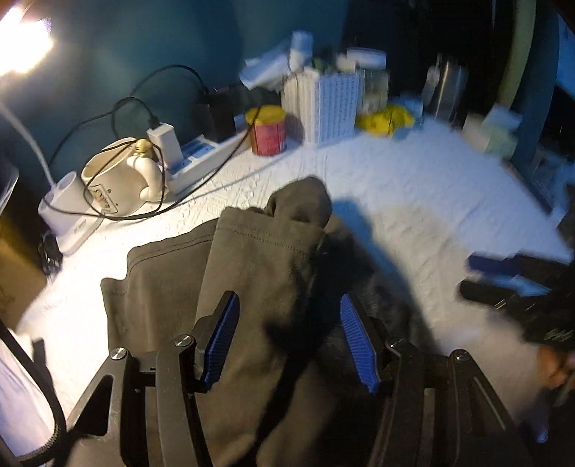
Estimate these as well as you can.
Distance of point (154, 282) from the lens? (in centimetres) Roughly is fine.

17 cm

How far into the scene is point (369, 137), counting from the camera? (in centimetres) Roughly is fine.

35 cm

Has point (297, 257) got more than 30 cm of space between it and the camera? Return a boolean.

False

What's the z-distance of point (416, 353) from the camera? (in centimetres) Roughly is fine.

6 cm

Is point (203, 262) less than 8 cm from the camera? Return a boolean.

False

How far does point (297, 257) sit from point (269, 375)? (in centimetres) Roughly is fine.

8 cm

